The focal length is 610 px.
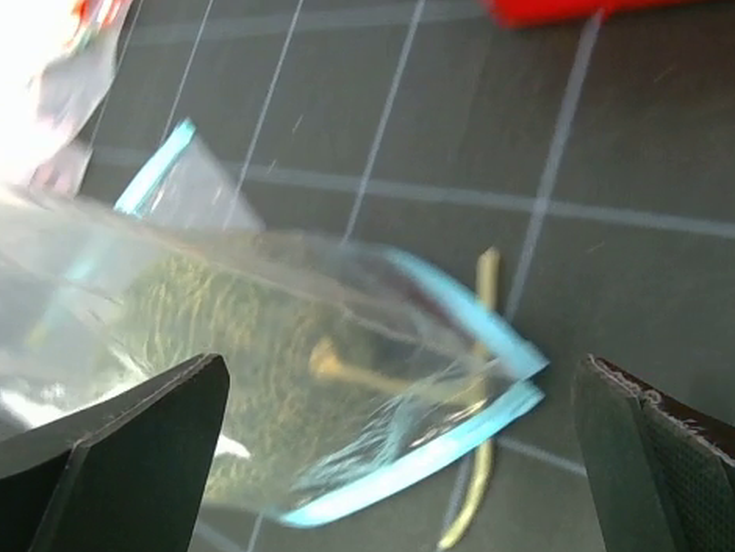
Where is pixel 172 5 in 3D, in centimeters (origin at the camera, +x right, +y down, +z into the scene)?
(-16.1, -22.4, 52.3)

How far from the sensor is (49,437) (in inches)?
3.59

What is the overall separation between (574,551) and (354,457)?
0.098 meters

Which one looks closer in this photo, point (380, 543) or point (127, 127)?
point (380, 543)

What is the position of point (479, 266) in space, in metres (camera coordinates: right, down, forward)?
(0.054, -0.004, 0.295)

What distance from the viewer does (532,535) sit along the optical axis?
24.8cm

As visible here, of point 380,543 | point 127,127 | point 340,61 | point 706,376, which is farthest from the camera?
point 127,127

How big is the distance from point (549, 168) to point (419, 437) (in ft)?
0.455

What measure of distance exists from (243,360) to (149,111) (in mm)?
338

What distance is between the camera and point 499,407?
257mm

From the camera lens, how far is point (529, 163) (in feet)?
0.962

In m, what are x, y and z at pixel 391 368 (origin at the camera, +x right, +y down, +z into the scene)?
(0.010, 0.038, 0.251)

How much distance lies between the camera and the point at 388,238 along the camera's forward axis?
0.332 metres

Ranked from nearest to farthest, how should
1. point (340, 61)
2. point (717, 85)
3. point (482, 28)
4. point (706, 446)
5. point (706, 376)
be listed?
1. point (706, 446)
2. point (706, 376)
3. point (717, 85)
4. point (482, 28)
5. point (340, 61)

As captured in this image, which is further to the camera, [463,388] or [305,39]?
[305,39]

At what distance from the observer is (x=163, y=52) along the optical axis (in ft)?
1.684

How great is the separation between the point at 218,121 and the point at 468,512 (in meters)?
0.319

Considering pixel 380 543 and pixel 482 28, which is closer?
pixel 380 543

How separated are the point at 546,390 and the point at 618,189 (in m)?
0.094

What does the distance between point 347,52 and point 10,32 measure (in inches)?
17.67

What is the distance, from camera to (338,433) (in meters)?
0.253

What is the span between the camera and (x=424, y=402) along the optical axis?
0.850ft

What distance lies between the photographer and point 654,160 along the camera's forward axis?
258 millimetres
